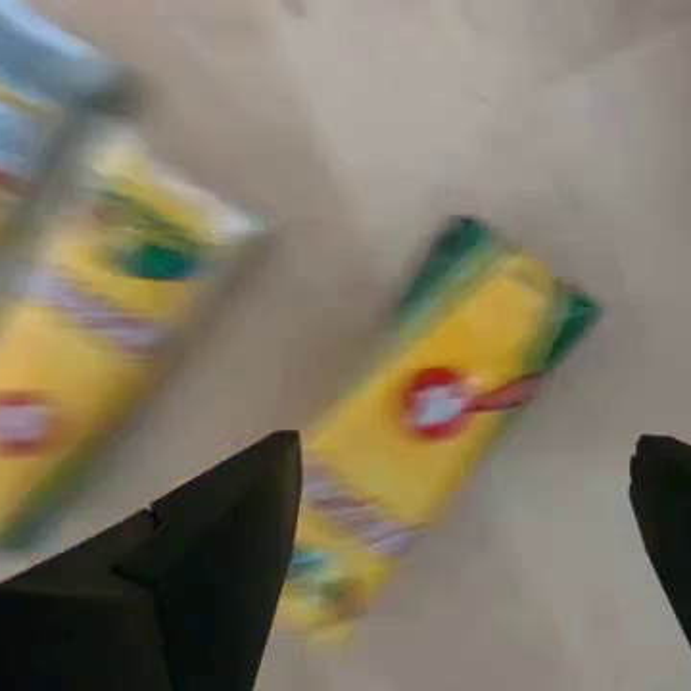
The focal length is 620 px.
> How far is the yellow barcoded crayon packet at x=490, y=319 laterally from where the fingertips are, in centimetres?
right 0.6
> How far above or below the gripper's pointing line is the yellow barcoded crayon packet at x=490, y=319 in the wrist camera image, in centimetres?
up 1.9
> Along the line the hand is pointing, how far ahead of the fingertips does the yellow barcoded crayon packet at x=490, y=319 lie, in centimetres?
1.9
